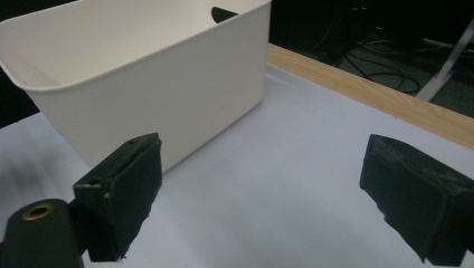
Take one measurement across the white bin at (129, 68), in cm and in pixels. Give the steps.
True size ≈ 24.9 cm
Edges: (17, 85), (263, 85)
Apparent size = 263 - 17 = 246 px
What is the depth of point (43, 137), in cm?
33.9
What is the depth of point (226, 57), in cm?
24.6
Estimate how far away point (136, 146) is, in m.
0.080
